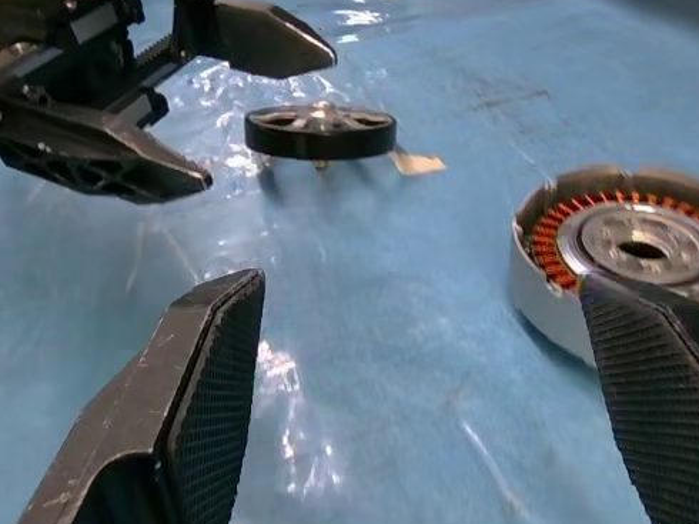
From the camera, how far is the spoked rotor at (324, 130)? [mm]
From where the picture was taken, the spoked rotor at (324, 130) is about 275 mm away.
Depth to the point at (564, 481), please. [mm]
Looking through the camera, the point at (564, 481) is about 164 mm away.
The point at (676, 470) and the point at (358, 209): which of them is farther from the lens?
In terms of distance to the camera, between the point at (676, 470) and the point at (358, 209) the larger belongs to the point at (358, 209).
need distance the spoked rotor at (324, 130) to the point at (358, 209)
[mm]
Straight-line distance, the spoked rotor at (324, 130) to the point at (358, 209): 42 mm.
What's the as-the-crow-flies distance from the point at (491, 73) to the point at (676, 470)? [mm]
A straight line from the point at (491, 73) to the point at (676, 470) would be 360 mm long.
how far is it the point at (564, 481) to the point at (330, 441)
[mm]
In the real scene, the point at (564, 481) and the point at (330, 441) are separated by 71 mm, point to point.
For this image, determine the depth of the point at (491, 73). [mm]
Looking through the camera, the point at (491, 73) is about 391 mm away.
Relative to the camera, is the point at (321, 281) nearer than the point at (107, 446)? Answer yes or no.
no
